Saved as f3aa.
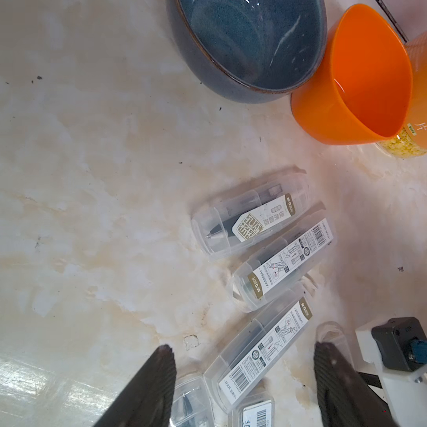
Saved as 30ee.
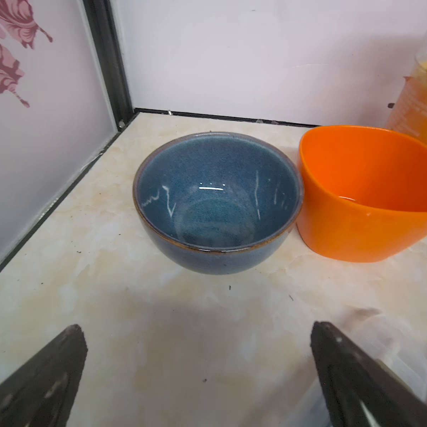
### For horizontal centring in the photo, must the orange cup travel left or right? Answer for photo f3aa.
left

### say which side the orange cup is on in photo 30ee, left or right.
right

